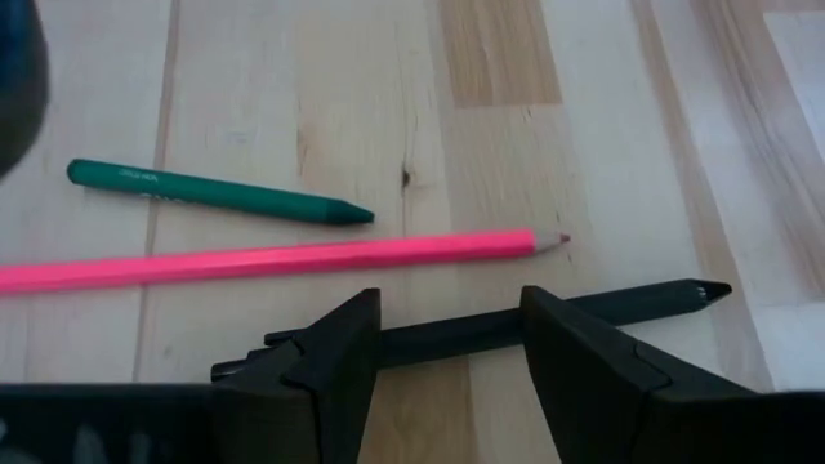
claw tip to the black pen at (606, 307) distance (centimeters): 4.0
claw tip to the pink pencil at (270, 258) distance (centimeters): 5.0
